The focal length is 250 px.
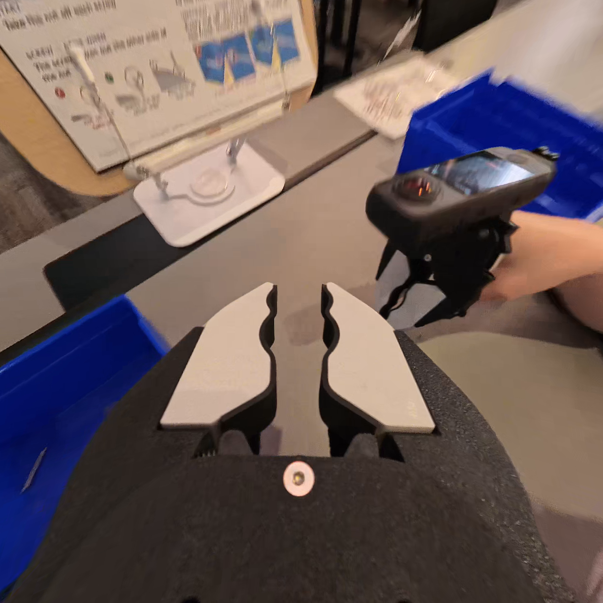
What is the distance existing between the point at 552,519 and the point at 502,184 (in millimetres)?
351

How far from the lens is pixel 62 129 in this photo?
228 mm

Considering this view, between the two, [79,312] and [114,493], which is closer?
[114,493]

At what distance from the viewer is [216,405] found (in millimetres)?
67

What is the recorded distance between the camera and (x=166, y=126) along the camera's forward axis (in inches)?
10.50

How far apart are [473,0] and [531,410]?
1397mm

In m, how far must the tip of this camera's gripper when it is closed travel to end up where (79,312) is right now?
0.363

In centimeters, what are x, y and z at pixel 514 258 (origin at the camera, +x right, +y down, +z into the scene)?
(16.7, -3.4, 19.9)

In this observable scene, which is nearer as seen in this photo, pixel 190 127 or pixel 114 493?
pixel 114 493

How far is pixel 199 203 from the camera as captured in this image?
0.426 meters

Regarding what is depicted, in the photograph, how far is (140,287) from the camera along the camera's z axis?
1.191 ft

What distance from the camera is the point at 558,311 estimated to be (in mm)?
366

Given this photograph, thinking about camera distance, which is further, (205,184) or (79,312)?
(205,184)

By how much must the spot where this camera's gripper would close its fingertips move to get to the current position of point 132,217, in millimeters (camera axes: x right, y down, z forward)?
(-278, -131, 272)

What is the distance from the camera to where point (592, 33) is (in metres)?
0.772

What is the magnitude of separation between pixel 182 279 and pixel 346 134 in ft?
1.423

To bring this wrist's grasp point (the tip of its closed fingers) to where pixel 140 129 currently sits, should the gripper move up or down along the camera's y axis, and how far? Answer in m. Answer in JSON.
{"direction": "up", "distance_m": 0.166}

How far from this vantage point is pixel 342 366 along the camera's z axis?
0.079 m

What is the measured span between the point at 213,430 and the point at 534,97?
64.5 centimetres

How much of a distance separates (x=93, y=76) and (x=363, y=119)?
0.486 m

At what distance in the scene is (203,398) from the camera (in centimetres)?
6.9

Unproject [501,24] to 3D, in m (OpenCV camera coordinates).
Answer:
(0.622, -0.860, 0.786)

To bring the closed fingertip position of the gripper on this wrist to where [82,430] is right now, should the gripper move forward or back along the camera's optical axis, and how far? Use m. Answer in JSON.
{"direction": "forward", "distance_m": 0.140}

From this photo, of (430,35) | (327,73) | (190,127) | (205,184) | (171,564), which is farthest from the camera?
(327,73)

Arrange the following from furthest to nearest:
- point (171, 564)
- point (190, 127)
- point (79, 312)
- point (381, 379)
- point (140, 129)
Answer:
point (79, 312) > point (190, 127) > point (140, 129) > point (381, 379) > point (171, 564)

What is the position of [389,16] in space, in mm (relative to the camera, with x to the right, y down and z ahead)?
(804, -2613, 2317)

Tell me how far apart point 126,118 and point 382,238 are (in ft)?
1.155
